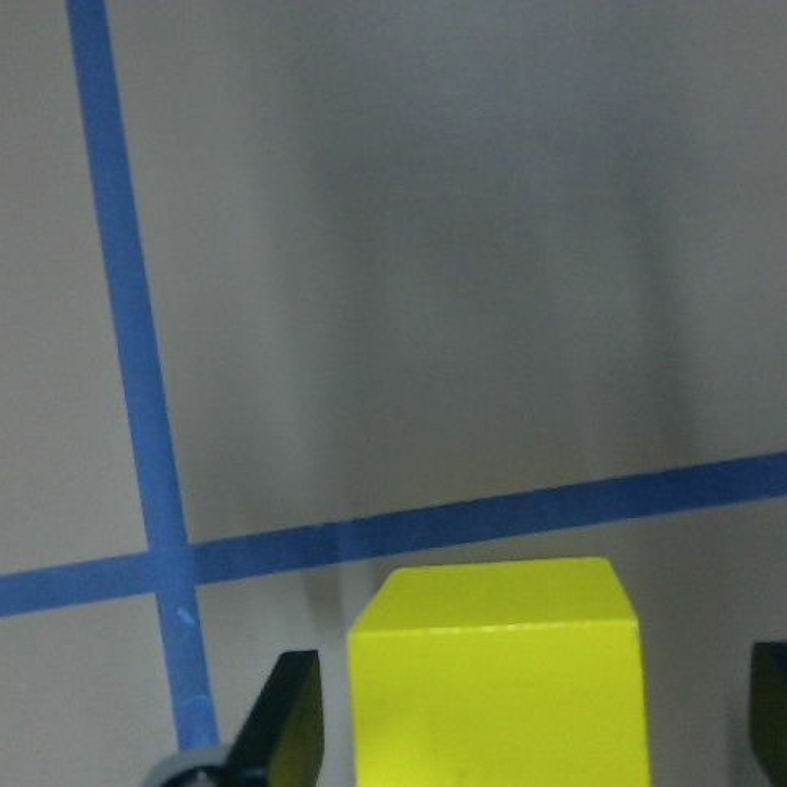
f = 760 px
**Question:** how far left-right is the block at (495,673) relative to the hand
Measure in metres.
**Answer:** left by 0.008

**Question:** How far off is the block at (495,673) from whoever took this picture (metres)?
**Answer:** 0.127

